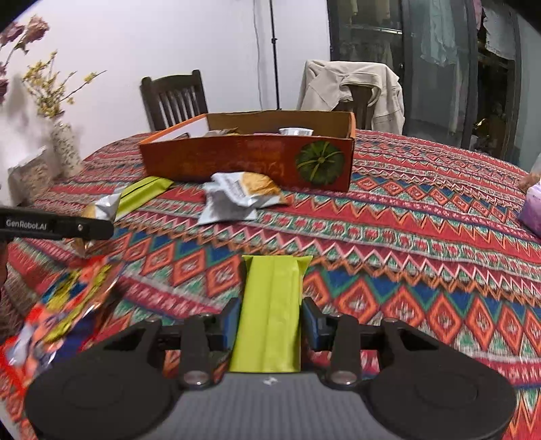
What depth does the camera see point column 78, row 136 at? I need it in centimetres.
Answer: 58.4 centimetres.
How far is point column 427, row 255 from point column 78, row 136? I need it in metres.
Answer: 0.937 metres.
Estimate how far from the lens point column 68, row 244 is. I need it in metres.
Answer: 0.252 metres.
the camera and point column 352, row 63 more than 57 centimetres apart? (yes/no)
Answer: Yes.
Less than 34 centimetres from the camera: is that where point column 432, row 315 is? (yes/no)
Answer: Yes.
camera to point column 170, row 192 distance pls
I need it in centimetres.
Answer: 33.2 centimetres.
